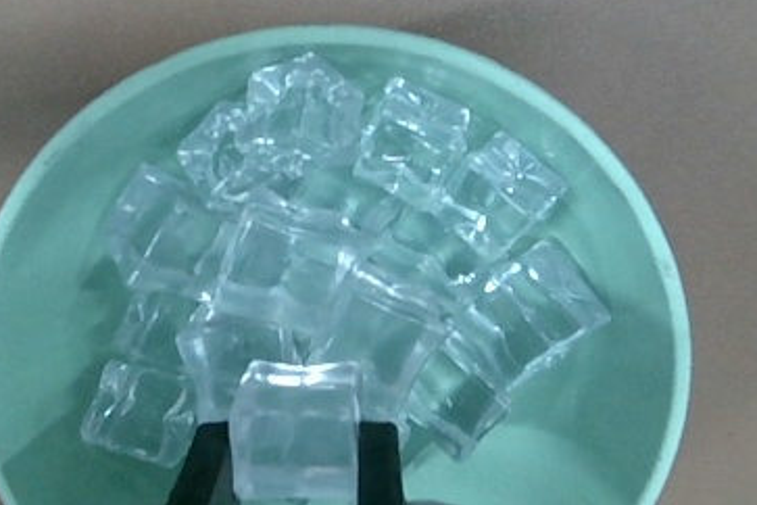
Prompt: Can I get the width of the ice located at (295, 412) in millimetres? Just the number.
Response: 24

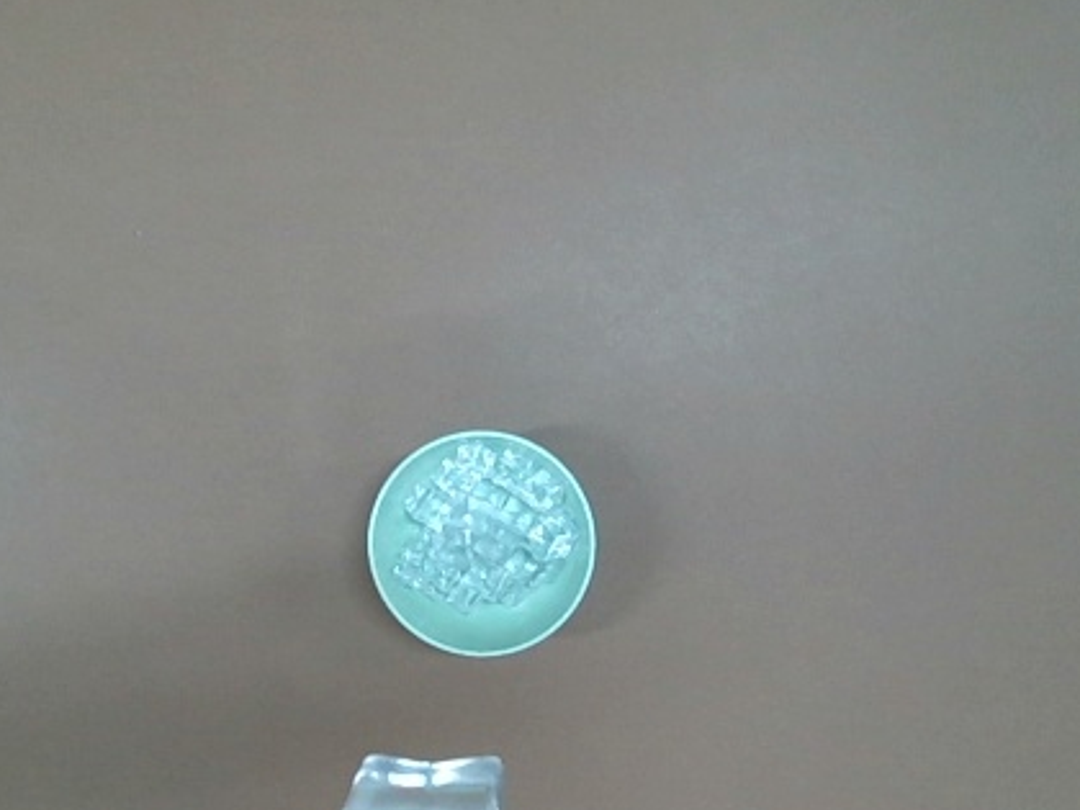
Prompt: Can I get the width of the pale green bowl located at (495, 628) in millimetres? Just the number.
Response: 135

